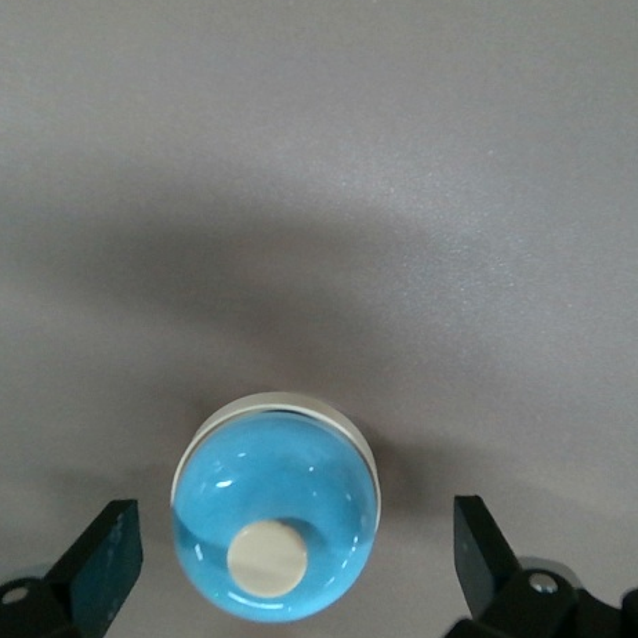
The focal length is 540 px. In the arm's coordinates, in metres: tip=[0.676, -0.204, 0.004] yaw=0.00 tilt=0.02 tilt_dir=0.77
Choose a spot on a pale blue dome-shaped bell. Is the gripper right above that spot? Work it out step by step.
Pale blue dome-shaped bell: pixel (275, 489)
Going straight down, the gripper lands at: (296, 507)
Error right in the picture ~ -0.003 m
Error up in the picture ~ 0.018 m
Picture right, in the arm's axes = (cos(yaw), sin(yaw)) = (cos(0.00), sin(0.00)) = (1.000, 0.000)
Picture up, in the arm's axes = (-sin(yaw), cos(yaw)) = (0.000, 1.000)
Move = error right * picture right + error up * picture up = -0.003 * (1.000, 0.000) + 0.018 * (0.000, 1.000) = (-0.003, 0.018) m
New position = tip + move = (0.676, -0.204) + (-0.003, 0.018) = (0.673, -0.186) m
Distance to move = sqrt((-0.003)**2 + 0.018**2) = 0.018 m
Lined up (within 0.02 m)? 0.018 < 0.02, so yes
